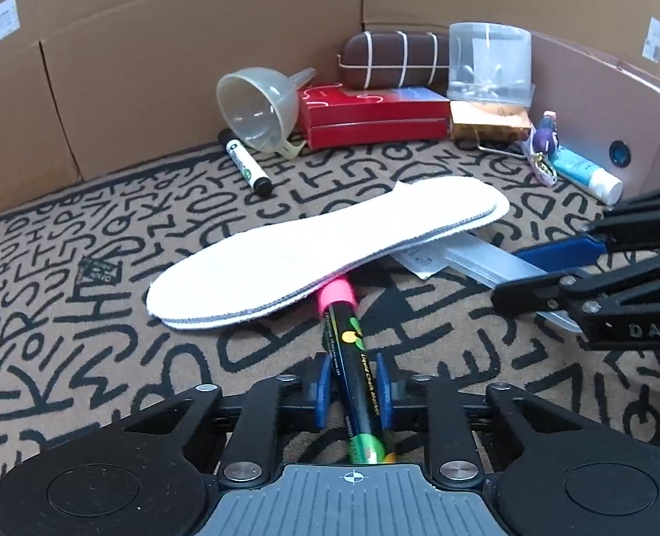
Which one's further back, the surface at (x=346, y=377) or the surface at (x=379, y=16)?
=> surface at (x=379, y=16)
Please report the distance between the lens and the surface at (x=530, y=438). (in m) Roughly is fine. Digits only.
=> 0.06
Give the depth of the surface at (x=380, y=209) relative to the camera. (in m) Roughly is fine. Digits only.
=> 0.23
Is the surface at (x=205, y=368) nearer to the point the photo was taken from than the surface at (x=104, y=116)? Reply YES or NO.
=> YES
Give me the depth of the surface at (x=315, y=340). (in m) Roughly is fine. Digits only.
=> 0.19
